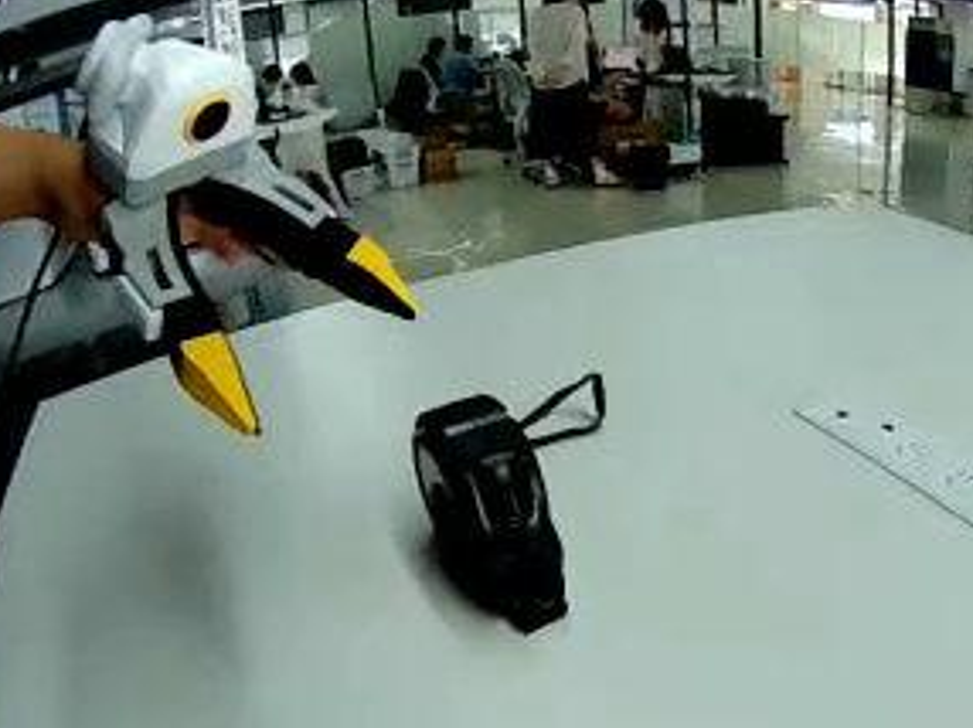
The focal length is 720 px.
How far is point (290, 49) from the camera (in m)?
5.015
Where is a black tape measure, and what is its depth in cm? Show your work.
Pixel: (477, 474)
Endpoints: (506, 411), (544, 625)
Apparent size = sqrt((544 - 506)^2 + (625 - 411)^2) = 217 px
Real size: about 10.0 cm
Distance from the camera = focal length * real size / apparent size = 720 * 10.0 / 217 = 33.2 cm
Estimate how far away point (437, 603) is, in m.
0.345
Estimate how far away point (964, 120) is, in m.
4.844
